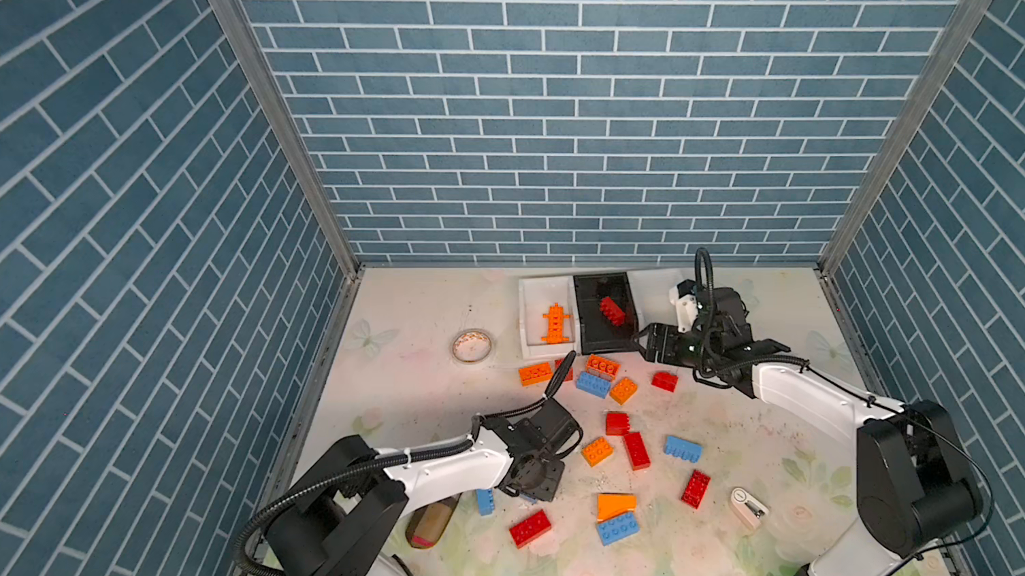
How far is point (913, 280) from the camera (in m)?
0.98
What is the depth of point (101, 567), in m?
0.60
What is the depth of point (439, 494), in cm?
53.4
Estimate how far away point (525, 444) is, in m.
0.65
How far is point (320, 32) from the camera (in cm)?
85.5
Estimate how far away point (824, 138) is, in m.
1.01
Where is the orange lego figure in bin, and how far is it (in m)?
(556, 315), 1.117 m
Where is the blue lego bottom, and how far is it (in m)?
(614, 529), 0.828 m
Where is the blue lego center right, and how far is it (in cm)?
(680, 448), 91.0 cm
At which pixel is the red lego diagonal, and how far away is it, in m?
(610, 311), 1.117 m
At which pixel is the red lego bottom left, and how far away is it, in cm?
(525, 530), 83.4 cm
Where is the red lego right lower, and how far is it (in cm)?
(693, 493), 86.6 cm
